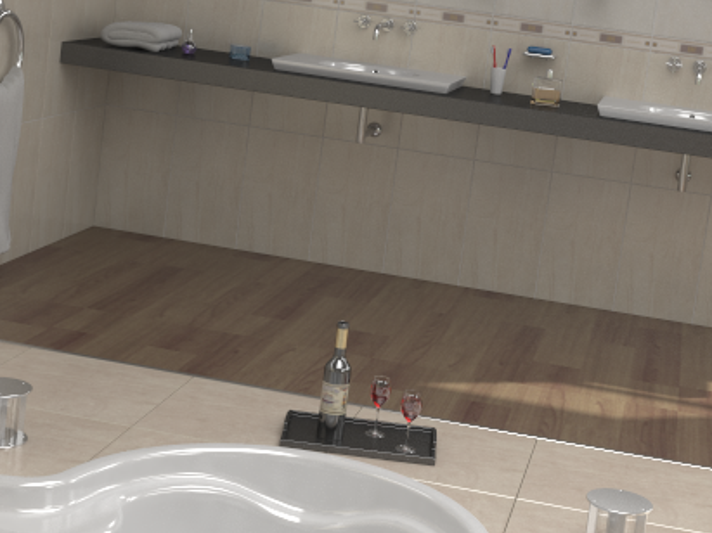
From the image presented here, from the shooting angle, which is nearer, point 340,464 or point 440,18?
point 340,464

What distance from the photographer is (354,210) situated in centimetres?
605

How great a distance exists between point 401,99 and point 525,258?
91 centimetres

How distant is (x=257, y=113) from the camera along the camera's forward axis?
6.07m

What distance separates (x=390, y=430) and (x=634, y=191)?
2009mm

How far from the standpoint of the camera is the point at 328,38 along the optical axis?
5.95m

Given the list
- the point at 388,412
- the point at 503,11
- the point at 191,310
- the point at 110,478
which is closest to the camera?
the point at 110,478

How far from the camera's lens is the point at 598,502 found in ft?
11.4

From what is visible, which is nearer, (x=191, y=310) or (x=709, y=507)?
(x=709, y=507)

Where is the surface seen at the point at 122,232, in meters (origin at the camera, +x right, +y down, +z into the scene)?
(-0.94, -0.14, 6.25)

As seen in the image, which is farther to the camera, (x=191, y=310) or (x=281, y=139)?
(x=281, y=139)

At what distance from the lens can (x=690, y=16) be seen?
5625mm

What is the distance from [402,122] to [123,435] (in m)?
2.36

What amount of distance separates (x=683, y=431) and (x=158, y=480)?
1.60 m

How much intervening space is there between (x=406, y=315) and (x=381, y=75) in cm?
87

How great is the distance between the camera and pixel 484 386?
15.5ft

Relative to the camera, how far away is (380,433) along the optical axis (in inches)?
163

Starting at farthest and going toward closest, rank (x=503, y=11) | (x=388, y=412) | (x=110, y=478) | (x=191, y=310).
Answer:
(x=503, y=11), (x=191, y=310), (x=388, y=412), (x=110, y=478)

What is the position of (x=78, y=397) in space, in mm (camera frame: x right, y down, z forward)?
(-740, 346, 4191)

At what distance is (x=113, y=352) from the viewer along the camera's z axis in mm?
4629

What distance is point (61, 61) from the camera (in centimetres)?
568

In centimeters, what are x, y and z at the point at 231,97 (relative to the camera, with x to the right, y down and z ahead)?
(-49, -67, 608)

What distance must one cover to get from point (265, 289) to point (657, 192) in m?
1.52
